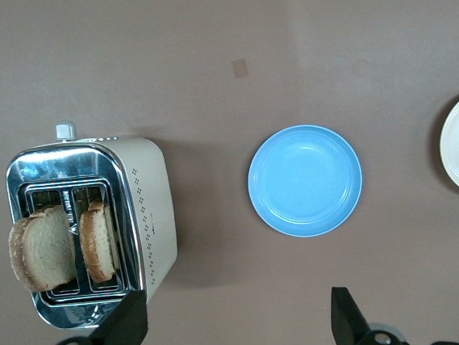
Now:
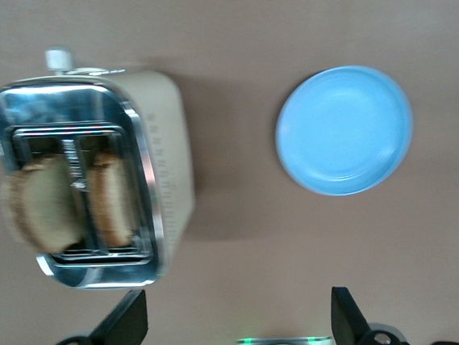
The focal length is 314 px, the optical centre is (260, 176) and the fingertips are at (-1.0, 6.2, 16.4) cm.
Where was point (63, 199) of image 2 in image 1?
[58, 243]
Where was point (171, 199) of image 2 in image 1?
[151, 241]
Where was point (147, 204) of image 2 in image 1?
[129, 245]
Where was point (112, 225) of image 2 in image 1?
[98, 260]
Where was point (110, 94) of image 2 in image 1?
[101, 154]
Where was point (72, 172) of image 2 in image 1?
[68, 219]
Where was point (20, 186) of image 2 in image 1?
[23, 229]
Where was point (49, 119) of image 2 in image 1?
[52, 176]
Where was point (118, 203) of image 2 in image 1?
[104, 242]
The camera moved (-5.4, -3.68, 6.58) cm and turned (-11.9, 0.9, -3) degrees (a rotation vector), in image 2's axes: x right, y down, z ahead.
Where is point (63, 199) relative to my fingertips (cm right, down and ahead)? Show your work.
Same point in image 1: (58, 243)
Lens distortion: small
Corrected for the turn = (58, 243) rotated by (11.9, -0.9, 3) degrees = (53, 167)
Shift in y = 167 - 199 = -32 px
Pixels from centre = 167 - 176 = -9 px
Depth = (focal length * move down - pixels from centre * move ahead) / shift = (314 * (-3.68) - (-9) * 6.58) / (-32) = (-1155.52 - (-59.22)) / (-32) = -1096.3 / (-32) = 34.3 cm
Right of the camera: about -21.8 cm
Down from the camera: about 2.5 cm
Offset = (right, down, depth) - fingertips = (-21.8, 2.5, 34.3) - (-1.0, 6.2, 16.4) = (-20.8, -3.7, 17.9) cm
Between the fingers? no
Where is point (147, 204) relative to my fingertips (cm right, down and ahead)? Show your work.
Same point in image 1: (129, 245)
Lens distortion: small
Corrected for the turn = (129, 245) rotated by (11.9, -0.9, 3) degrees = (124, 172)
Shift in y = 172 - 204 = -32 px
Pixels from centre = 172 - 176 = -4 px
Depth = (focal length * move down - pixels from centre * move ahead) / shift = (314 * (-3.68) - (-4) * 6.58) / (-32) = (-1155.52 - (-26.32)) / (-32) = -1129.2 / (-32) = 35.3 cm
Right of the camera = (x - centre x) * depth / focal length = (147 - 260) * 35.3 / 314 = -12.7 cm
Down from the camera = (y - centre y) * depth / focal length = (204 - 176) * 35.3 / 314 = 3.1 cm
Offset = (right, down, depth) - fingertips = (-12.7, 3.1, 35.3) - (-1.0, 6.2, 16.4) = (-11.7, -3.1, 18.9) cm
Between the fingers? no
